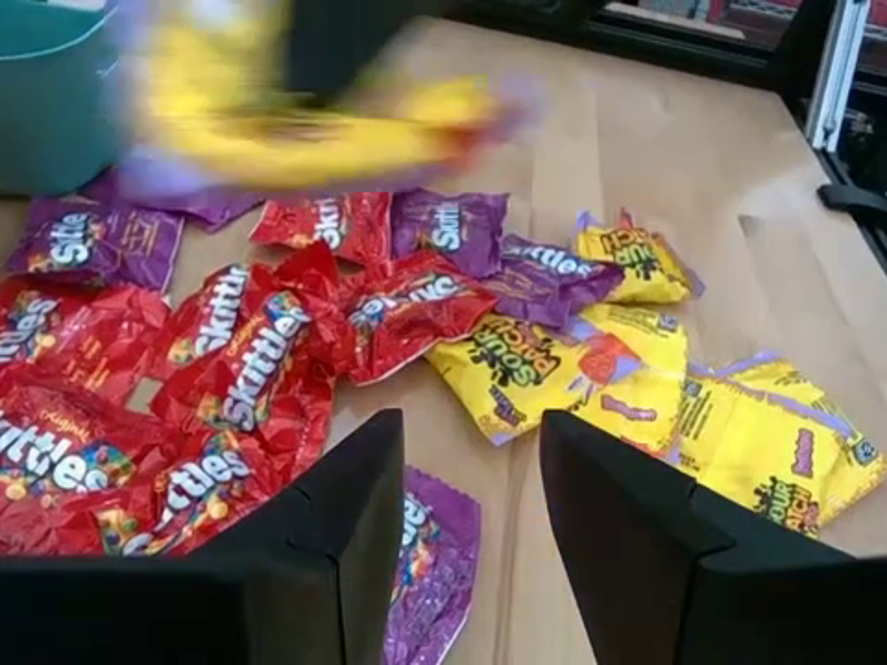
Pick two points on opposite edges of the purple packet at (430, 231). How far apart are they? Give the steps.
Real size ≈ 5.7 cm
Edge pixels: (393, 229), (500, 236)
Apparent size = sqrt((500 - 393)^2 + (236 - 229)^2) = 107 px
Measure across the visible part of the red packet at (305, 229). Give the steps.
Real size ≈ 6.8 cm
Edge pixels: (254, 229), (388, 229)
Apparent size = 388 - 254 = 134 px
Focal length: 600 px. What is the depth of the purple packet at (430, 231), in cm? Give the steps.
Distance = focal length * real size / apparent size = 600 * 5.7 / 107 = 32.0 cm
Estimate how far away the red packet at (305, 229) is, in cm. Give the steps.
Distance = focal length * real size / apparent size = 600 * 6.8 / 134 = 30.4 cm
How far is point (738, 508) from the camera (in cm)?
6.9
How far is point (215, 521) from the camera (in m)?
0.183
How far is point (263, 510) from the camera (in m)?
0.068
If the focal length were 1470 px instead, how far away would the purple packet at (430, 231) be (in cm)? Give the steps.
Distance = focal length * real size / apparent size = 1470 * 5.7 / 107 = 78.3 cm
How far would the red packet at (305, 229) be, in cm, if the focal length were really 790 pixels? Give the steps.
Distance = focal length * real size / apparent size = 790 * 6.8 / 134 = 40.1 cm
